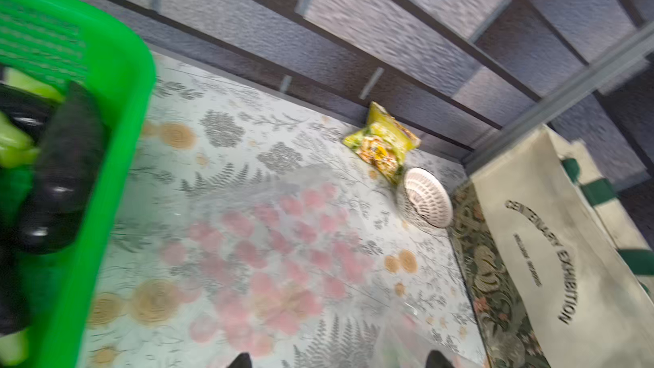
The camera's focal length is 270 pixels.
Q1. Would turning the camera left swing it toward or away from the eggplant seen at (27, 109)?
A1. Toward.

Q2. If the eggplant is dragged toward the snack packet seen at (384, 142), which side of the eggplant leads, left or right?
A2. Right.

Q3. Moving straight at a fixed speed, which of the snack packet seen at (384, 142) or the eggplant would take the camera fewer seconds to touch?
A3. The eggplant.

